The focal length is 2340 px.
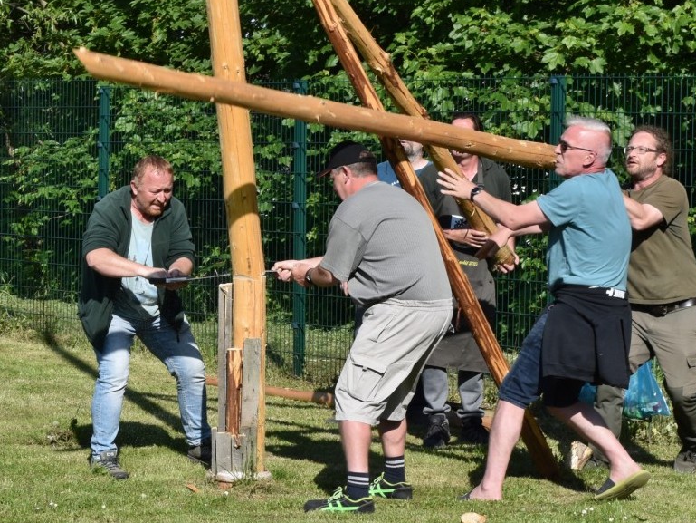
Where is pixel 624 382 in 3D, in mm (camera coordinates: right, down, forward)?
(1340, 582, 11350)

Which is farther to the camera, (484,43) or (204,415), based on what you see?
(484,43)

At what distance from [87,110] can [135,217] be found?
28.6 ft

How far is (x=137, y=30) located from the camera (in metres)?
27.0

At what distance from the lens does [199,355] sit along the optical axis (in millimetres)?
13685

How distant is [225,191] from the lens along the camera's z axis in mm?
12464

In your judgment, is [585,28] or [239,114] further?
[585,28]

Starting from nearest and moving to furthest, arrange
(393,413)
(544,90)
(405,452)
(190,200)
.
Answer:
(393,413), (405,452), (544,90), (190,200)

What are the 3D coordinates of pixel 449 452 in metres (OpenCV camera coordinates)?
(0.62, 1.17, 14.42)

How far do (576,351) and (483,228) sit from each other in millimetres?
2110

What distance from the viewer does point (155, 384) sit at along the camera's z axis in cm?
1845

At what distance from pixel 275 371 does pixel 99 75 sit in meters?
10.2

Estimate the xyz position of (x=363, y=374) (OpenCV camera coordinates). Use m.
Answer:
(0.08, 0.55, 11.47)

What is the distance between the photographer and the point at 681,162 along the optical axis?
15627mm

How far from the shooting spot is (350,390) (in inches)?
452

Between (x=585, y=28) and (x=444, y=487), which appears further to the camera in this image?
(x=585, y=28)

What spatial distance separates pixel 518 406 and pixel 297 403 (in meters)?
5.70

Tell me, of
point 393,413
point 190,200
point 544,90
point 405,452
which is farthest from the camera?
point 190,200

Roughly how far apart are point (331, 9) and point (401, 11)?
1083 centimetres

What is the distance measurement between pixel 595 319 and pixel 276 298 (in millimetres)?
8724

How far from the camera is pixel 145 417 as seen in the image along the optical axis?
16111mm

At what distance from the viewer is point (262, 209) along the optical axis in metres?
19.6

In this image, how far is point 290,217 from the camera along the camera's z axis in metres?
19.3
